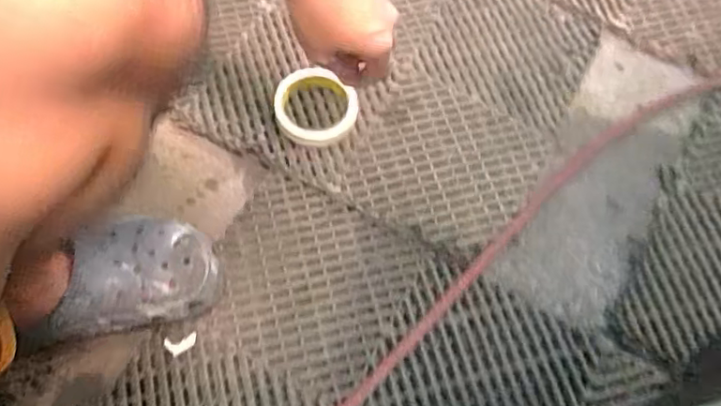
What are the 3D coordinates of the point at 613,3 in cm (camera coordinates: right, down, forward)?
(33.3, -26.4, 79.2)

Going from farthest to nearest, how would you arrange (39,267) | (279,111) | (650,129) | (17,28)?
(650,129) > (279,111) > (39,267) > (17,28)

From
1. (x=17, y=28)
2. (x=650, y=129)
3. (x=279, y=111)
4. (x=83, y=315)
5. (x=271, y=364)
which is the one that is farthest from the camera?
(x=650, y=129)

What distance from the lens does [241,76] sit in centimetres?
70.7

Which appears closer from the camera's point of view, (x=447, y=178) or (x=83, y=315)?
(x=83, y=315)

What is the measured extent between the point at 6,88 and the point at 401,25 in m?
0.596

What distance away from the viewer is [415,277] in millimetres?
629

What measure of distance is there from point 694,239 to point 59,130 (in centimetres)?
65.8

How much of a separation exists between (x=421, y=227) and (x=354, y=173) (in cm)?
9.4

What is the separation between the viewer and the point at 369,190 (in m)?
0.648

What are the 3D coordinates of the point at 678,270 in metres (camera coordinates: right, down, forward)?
(0.338, 0.072, 0.653)

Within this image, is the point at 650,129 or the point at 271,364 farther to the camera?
the point at 650,129

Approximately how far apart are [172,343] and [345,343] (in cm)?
17.0

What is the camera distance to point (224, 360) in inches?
22.48

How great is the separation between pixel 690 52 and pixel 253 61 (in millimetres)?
552

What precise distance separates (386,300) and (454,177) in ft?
0.530

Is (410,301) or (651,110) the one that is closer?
(410,301)

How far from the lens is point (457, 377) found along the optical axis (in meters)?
0.587

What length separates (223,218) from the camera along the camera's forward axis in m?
0.648

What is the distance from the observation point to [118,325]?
554mm

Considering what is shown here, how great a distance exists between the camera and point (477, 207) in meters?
0.659

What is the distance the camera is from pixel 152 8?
0.751ft

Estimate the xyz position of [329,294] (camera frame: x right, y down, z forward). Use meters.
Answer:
(-0.033, 0.095, 0.611)
